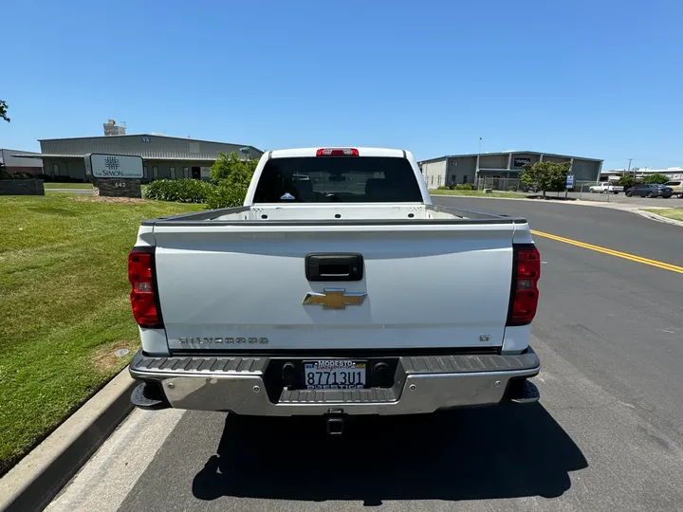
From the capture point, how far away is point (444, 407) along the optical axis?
225 centimetres

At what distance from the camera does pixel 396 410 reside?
2248 mm

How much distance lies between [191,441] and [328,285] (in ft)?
5.76

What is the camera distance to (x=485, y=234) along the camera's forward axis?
2195 mm

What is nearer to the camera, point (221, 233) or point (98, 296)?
point (221, 233)

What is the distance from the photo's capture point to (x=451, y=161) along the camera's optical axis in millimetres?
75188

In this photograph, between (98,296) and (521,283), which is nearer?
(521,283)

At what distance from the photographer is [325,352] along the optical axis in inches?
92.3

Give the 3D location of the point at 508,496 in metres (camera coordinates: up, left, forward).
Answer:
(-1.48, -1.03, 2.44)

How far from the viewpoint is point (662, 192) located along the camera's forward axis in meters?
48.3

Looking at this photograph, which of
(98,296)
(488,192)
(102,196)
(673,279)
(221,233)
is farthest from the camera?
(488,192)

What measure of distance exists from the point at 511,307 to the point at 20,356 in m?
4.38

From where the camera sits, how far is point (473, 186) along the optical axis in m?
63.8

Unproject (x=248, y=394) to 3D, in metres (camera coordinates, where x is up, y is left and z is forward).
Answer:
(-0.77, 0.52, 2.20)

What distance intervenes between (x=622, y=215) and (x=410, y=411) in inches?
990

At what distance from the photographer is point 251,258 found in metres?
2.19

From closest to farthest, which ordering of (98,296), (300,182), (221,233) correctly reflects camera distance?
(221,233) < (300,182) < (98,296)

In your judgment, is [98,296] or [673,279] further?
[673,279]

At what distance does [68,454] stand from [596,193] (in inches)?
2646

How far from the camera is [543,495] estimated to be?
245cm

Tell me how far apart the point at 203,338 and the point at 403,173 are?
3.05 m

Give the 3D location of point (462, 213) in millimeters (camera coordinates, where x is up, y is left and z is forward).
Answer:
(365, -1045, 3430)

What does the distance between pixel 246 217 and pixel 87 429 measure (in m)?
2.34
